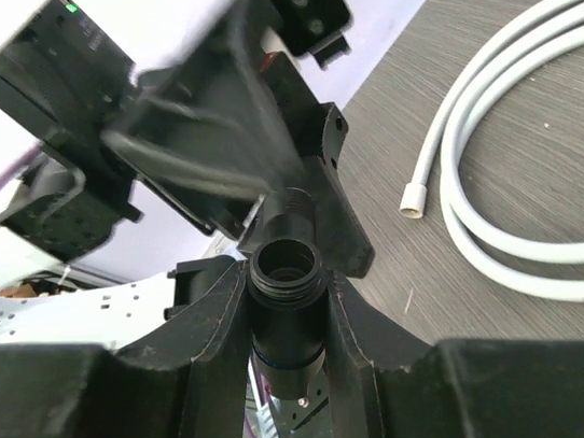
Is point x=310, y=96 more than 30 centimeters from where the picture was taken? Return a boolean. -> False
